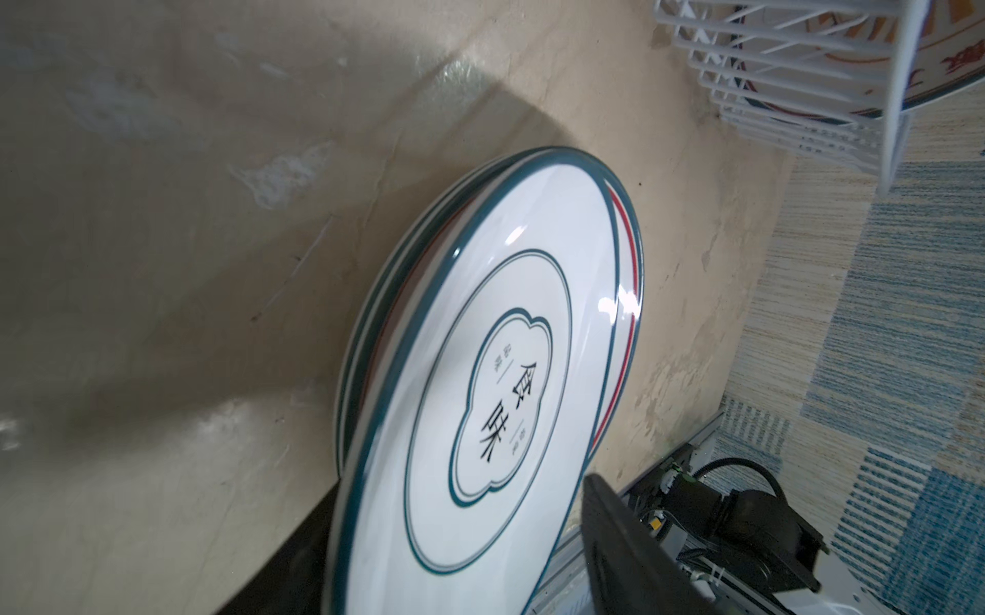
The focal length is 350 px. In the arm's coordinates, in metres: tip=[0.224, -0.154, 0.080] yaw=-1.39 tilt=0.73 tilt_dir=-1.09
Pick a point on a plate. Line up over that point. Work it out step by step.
Plate: at (484, 413)
Going straight down, the gripper lands at: (373, 394)
Error right in the image ≈ 0.044 m
Error up in the image ≈ -0.017 m
Image right, in the arm's axes = (cos(yaw), sin(yaw)) = (cos(-1.39), sin(-1.39)) = (0.180, -0.984)
Image up, in the arm's axes = (-sin(yaw), cos(yaw)) = (0.984, 0.180)
Move = error right · image right + error up · image up = 0.044 · (0.180, -0.984) + (-0.017) · (0.984, 0.180) = (-0.009, -0.046) m
Goal = tip + move = (0.224, -0.154) + (-0.009, -0.046) = (0.215, -0.200) m
Distance to move = √((-0.009)² + (-0.046)²) = 0.047 m
Lined up before moving (within 0.02 m)? 0.047 ≥ 0.02, so no
